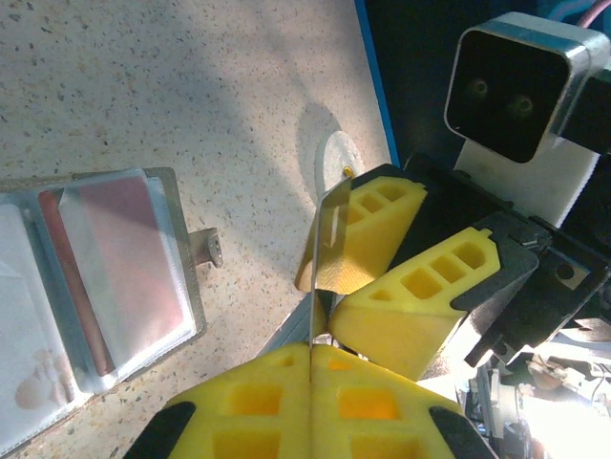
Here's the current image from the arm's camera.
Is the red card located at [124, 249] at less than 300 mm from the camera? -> Yes
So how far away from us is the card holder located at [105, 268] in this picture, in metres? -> 0.172 m
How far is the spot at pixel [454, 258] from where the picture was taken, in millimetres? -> 126 mm
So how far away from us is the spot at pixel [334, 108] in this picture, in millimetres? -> 437 mm
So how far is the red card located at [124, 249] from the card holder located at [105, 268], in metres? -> 0.013 m
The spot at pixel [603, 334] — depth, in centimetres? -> 22.9 cm
